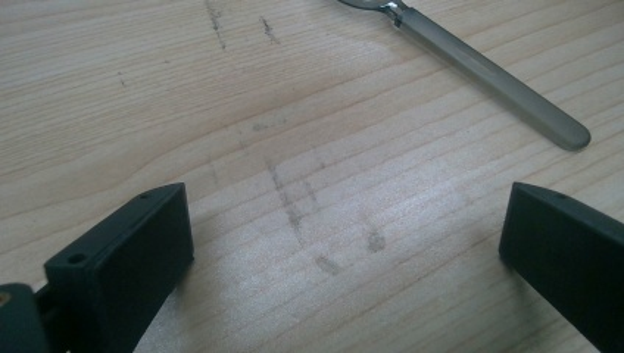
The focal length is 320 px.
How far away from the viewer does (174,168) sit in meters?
0.112

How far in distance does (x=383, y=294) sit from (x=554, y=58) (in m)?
0.125

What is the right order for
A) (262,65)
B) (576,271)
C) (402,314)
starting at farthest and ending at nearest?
(262,65) → (402,314) → (576,271)

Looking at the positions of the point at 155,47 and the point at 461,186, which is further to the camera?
the point at 155,47

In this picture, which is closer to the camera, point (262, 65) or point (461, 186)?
point (461, 186)

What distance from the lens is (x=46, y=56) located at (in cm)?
13.4

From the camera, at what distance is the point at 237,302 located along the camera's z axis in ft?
0.307

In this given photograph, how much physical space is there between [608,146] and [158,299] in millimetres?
154

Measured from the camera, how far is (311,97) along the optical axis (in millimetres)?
126

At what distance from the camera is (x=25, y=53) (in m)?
0.135

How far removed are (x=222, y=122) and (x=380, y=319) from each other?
0.283 feet

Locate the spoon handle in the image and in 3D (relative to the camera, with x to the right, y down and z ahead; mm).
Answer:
[493,72], at (73, -41, 127)

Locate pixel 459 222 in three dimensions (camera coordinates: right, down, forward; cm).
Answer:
(4.9, 1.5, 10.3)

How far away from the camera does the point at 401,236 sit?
0.102m

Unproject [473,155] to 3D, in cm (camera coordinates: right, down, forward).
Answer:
(5.8, -0.7, 11.4)

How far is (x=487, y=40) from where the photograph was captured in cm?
13.9

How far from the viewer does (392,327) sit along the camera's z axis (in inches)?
3.56

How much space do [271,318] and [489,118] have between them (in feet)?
0.347
